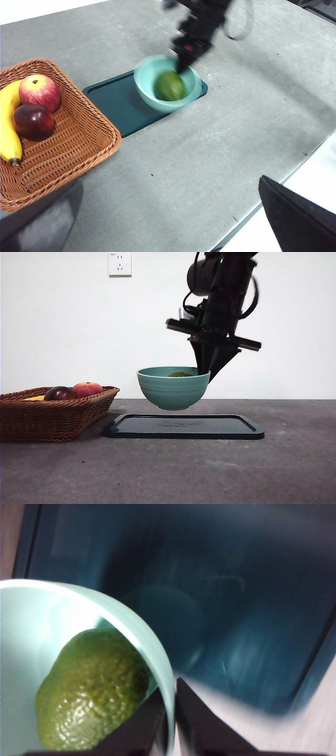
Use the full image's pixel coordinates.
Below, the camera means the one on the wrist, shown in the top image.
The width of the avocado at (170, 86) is 0.065 metres.
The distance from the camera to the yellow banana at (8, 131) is 0.400 metres.
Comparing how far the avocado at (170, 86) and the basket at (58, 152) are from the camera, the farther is the avocado.
